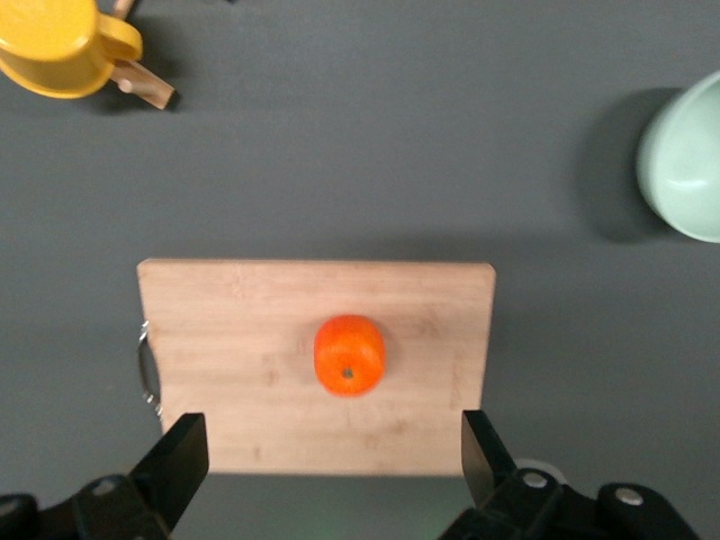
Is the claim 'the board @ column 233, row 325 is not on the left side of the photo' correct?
no
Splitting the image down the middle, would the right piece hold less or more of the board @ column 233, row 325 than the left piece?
less
